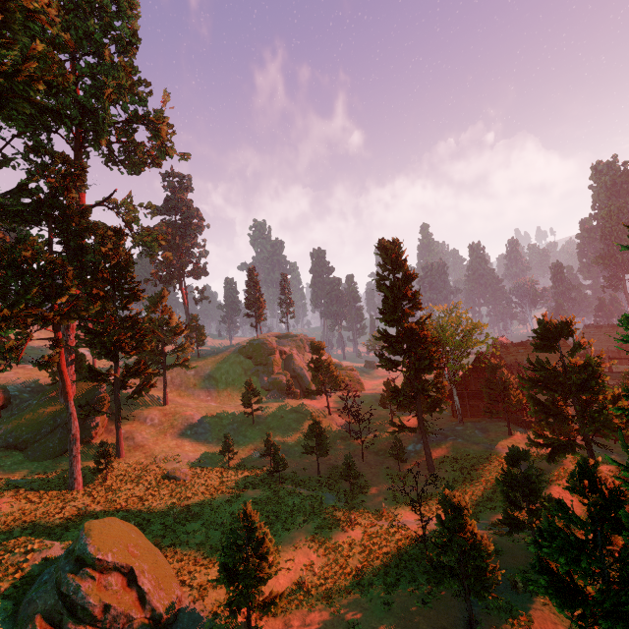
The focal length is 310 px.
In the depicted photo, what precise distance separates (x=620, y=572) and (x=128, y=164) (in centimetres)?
5457

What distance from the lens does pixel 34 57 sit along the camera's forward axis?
2656 centimetres

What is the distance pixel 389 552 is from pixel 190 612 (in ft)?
39.5

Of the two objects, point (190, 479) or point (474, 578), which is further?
point (190, 479)

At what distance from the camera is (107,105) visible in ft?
94.8

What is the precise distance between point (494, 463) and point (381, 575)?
1894 centimetres

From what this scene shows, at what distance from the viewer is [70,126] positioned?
2875cm

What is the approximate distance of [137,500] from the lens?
995 inches

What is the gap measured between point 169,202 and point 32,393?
4717cm

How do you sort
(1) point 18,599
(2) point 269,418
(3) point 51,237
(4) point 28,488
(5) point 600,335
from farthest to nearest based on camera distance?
(5) point 600,335 → (2) point 269,418 → (3) point 51,237 → (4) point 28,488 → (1) point 18,599

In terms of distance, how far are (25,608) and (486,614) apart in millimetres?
20319

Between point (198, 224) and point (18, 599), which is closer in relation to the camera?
point (18, 599)

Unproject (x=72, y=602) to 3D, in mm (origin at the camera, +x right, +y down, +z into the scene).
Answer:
(-9864, 11744, 12805)

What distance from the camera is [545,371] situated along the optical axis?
77.2ft

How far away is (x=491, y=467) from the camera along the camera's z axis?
30.7m

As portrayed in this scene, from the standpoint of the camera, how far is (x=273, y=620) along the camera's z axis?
16219mm

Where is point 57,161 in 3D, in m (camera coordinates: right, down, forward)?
(-22.19, -13.20, 27.16)

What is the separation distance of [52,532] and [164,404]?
25229mm

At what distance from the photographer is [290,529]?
23.2m

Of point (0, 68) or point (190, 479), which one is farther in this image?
point (190, 479)

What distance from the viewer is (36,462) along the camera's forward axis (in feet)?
97.4

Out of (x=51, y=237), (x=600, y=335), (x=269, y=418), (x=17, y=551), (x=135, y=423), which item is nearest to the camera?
(x=17, y=551)

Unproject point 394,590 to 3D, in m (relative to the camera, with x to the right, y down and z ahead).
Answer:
(4.35, 14.97, 17.08)
